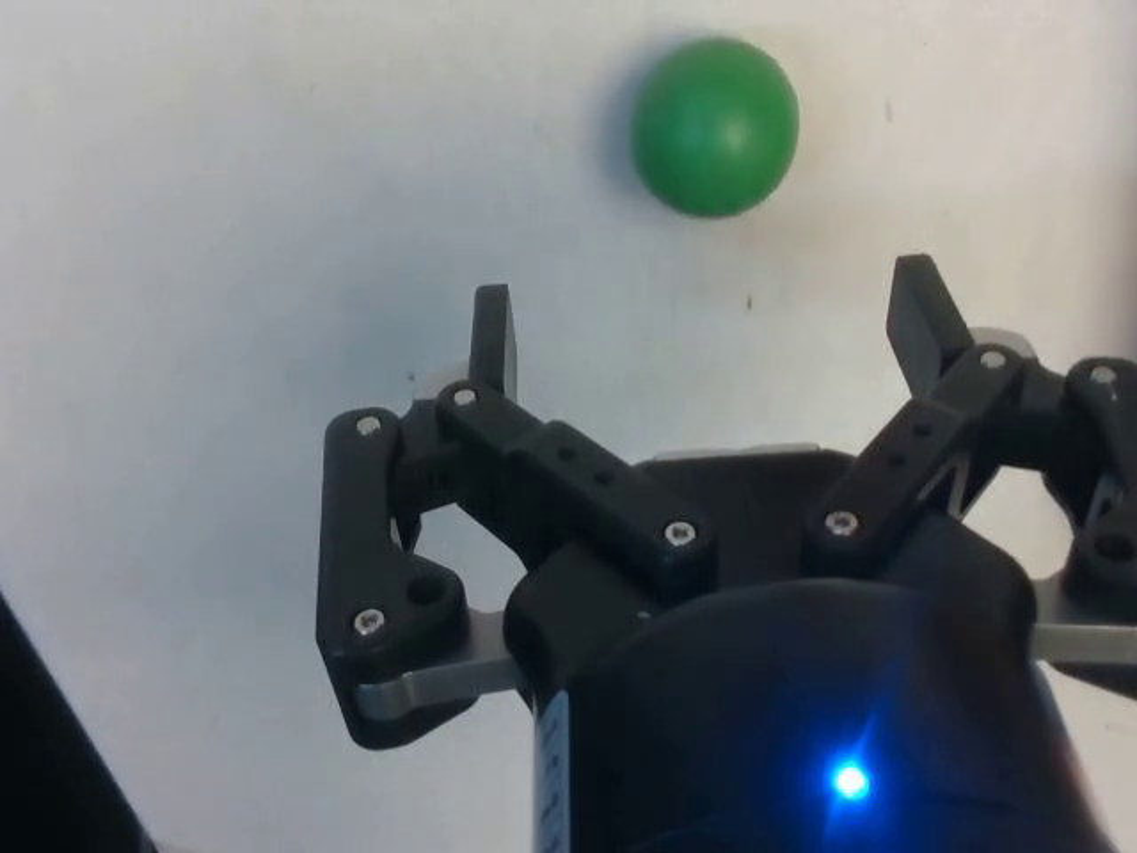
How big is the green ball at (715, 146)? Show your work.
Real size ≈ 4.2 cm
Edges: (715, 38), (715, 215)
Size in pixels = 215 - 38 = 177 px
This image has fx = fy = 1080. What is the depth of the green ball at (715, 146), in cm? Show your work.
Distance from the camera = focal length × real size / size in pixels = 1080 × 4.2 / 177 = 25.6 cm
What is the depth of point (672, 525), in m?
0.136
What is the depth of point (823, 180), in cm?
31.4
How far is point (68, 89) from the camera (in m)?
0.303
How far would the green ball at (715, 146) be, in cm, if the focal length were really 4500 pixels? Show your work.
Distance from the camera = focal length × real size / size in pixels = 4500 × 4.2 / 177 = 106.8 cm
